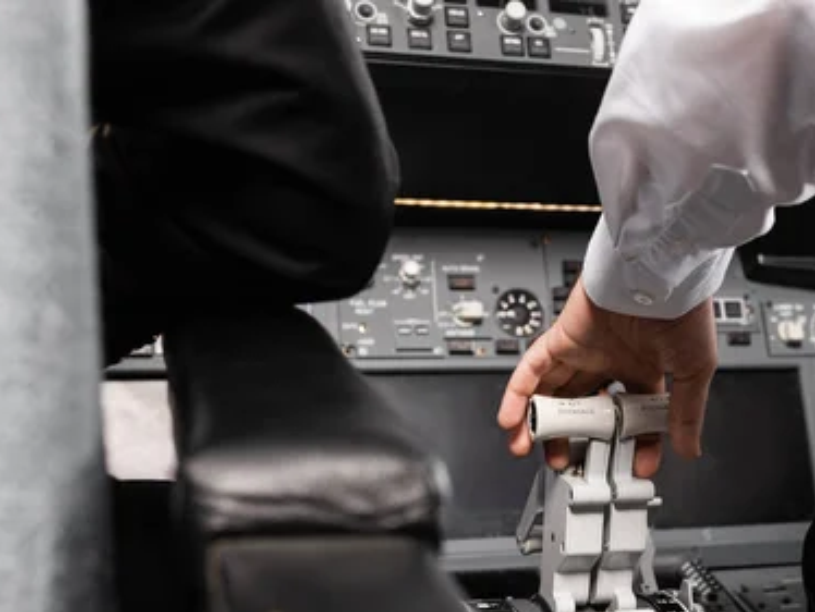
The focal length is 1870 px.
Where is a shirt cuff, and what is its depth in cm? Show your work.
Position in the image: (652, 279)
Edge pixels: (582, 273), (722, 279)
Apparent size = sqrt((722 - 582)^2 + (279 - 273)^2) = 140 px
Actual size: about 9.0 cm
Depth = focal length * actual size / apparent size = 1870 * 9.0 / 140 = 120.2 cm
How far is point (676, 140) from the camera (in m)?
1.080
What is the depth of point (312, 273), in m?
0.843
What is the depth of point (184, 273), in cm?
86.0
